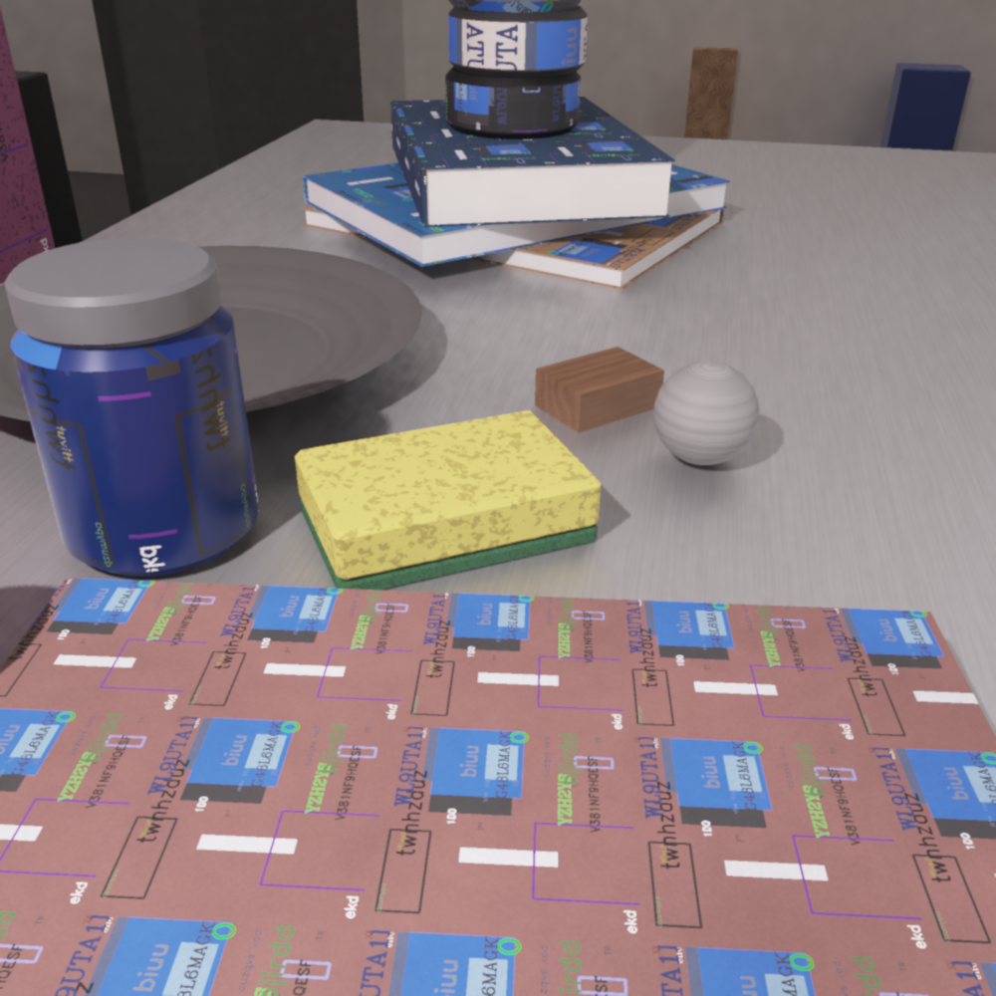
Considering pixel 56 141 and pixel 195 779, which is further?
pixel 56 141

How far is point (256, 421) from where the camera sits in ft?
1.365

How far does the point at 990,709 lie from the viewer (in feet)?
0.891

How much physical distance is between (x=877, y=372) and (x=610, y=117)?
30.5cm

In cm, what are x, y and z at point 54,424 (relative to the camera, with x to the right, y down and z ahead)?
(-13.0, -2.1, 29.0)

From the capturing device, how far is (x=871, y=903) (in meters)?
0.196

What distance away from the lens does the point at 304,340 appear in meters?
0.482

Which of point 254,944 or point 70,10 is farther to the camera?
point 70,10

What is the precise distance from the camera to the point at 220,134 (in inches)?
63.99

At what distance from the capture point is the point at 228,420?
0.310 metres

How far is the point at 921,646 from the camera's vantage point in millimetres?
264

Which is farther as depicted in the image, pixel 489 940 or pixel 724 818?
pixel 724 818

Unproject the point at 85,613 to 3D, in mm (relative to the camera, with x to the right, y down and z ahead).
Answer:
(-114, 32, 274)

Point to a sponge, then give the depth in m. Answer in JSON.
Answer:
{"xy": [444, 500], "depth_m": 0.316}

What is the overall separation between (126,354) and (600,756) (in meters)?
0.171

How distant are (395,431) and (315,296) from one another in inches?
5.63

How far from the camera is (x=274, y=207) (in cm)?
70.1

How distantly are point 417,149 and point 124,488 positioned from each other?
13.90 inches
